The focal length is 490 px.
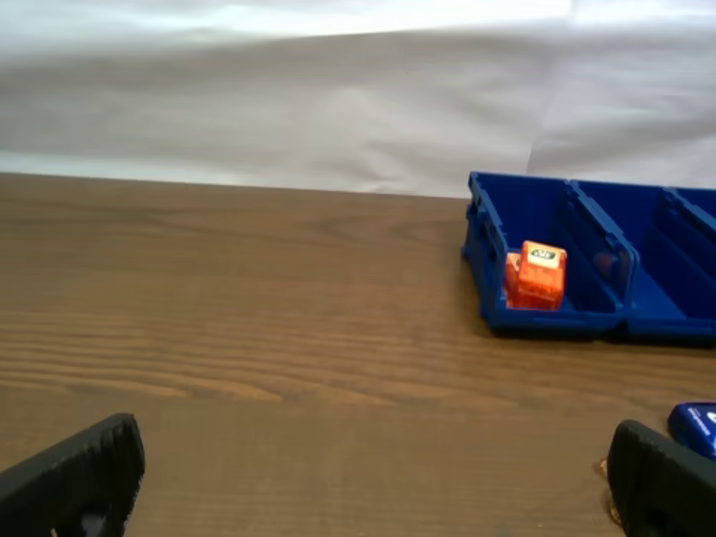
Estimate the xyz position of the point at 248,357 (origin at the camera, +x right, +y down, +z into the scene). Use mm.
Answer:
(-81, 66, 360)

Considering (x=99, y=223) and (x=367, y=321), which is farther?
(x=99, y=223)

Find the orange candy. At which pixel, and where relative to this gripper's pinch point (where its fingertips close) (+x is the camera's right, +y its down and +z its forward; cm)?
(536, 276), offset (14.3, -2.9, 29.2)

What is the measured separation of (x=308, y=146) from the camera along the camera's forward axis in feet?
1.952

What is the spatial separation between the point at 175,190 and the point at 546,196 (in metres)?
0.434

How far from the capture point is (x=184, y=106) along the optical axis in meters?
0.576

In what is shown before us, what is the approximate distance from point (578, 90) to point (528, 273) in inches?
10.97

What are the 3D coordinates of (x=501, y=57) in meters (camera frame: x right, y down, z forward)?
(0.158, -0.232, 0.526)

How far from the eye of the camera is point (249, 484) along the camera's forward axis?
273mm

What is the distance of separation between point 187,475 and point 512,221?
14.84 inches

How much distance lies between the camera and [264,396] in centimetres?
32.8

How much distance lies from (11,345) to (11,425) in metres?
0.082

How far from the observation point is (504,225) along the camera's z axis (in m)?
0.498

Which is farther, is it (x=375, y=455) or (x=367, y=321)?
(x=367, y=321)

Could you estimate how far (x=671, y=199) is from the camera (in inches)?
17.79

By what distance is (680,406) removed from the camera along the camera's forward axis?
310mm

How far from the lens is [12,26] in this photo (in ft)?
1.767

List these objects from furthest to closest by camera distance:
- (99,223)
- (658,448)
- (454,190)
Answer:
(454,190) → (99,223) → (658,448)
